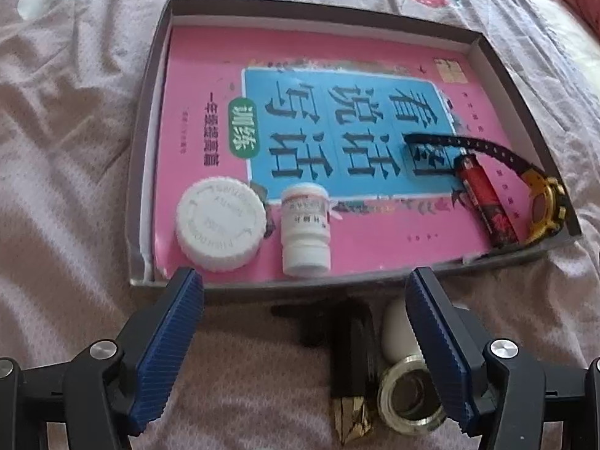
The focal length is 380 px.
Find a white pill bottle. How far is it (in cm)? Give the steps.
Position in the image: (305, 229)
Endpoints: (280, 230), (329, 229)
Size in pixels = sqrt((329 - 280)^2 + (230 - 229)^2) = 49 px
Real size: about 2.6 cm
Depth = focal length * real size / size in pixels = 380 * 2.6 / 49 = 20.2 cm
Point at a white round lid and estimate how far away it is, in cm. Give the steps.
Position in the image: (220, 224)
Endpoints: (222, 176), (222, 272)
Size in pixels = 272 - 176 = 96 px
Real size: about 5.3 cm
Depth = focal length * real size / size in pixels = 380 * 5.3 / 96 = 21.0 cm
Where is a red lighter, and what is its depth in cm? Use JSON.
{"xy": [485, 202], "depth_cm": 25.5}
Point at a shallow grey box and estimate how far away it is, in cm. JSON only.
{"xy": [498, 78], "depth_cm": 32.8}
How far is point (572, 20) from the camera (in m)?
0.582
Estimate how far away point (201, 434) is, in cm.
15.7
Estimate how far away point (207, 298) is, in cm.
18.0
